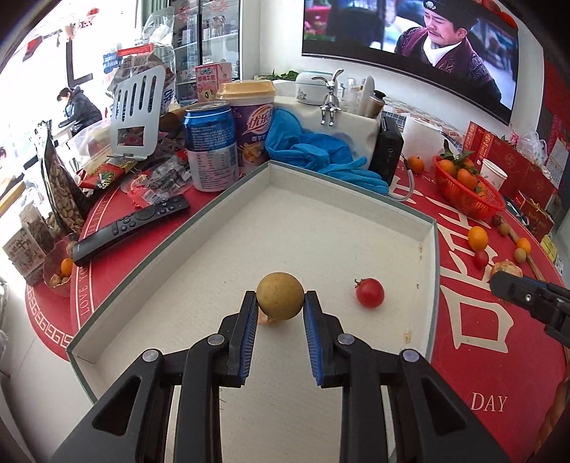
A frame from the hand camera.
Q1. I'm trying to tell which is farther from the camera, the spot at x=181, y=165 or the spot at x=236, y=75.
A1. the spot at x=236, y=75

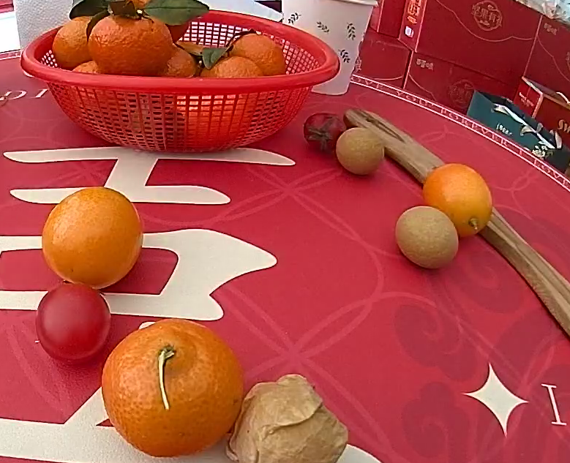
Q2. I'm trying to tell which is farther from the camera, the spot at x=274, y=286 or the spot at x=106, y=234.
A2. the spot at x=274, y=286

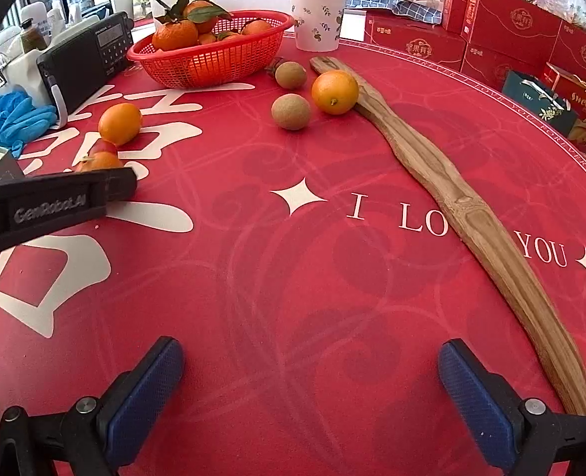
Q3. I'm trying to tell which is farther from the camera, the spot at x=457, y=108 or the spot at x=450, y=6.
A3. the spot at x=450, y=6

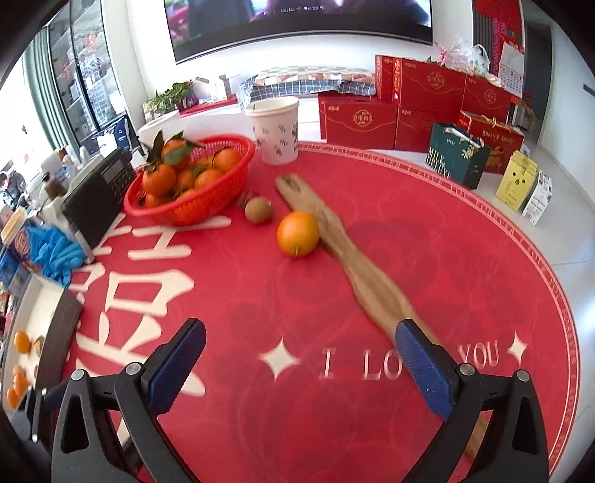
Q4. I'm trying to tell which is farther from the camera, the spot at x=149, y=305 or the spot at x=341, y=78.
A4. the spot at x=341, y=78

